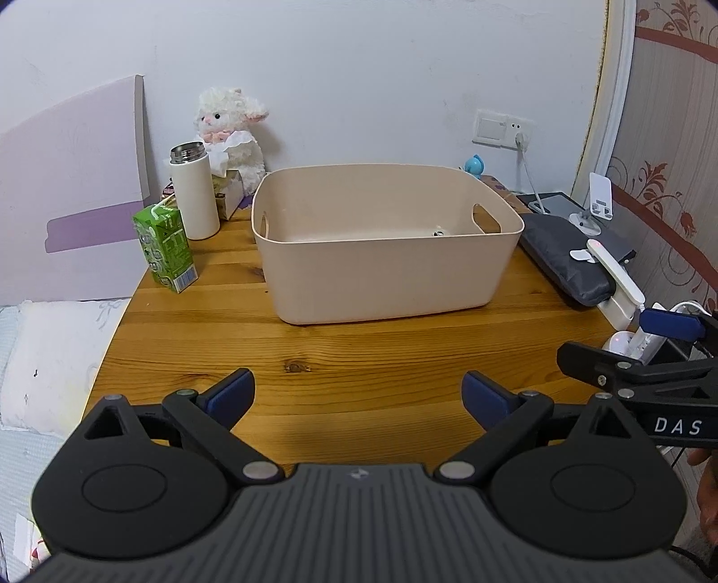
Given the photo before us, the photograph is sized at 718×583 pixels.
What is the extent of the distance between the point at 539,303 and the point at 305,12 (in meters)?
0.706

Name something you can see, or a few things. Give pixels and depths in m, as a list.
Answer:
- white flask (193, 191): 0.451 m
- fluffy white lamb toy (231, 134): 0.568 m
- green drink carton (165, 247): 0.360 m
- beige plastic bin (382, 268): 0.318 m
- wooden table (359, 340): 0.361 m

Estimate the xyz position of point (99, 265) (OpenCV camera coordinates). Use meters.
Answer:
(-0.672, -0.069, 0.673)

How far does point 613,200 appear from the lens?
29.87 inches

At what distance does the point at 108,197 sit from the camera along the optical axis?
0.594 metres

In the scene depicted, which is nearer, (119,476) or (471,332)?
(119,476)

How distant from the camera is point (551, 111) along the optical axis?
0.705 meters

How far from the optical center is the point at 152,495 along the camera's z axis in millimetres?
45

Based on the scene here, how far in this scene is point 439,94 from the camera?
2.197ft

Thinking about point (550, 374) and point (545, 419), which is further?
point (550, 374)

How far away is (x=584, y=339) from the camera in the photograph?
1.213 ft

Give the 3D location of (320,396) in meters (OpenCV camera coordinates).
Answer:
(-0.037, 0.099, 0.305)

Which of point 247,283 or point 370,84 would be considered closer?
point 247,283

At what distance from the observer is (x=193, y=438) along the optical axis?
0.230 ft

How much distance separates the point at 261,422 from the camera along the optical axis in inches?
10.97

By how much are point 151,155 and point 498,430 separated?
2.869 feet

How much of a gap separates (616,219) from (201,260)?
1051 millimetres

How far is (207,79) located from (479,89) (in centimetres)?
62.7
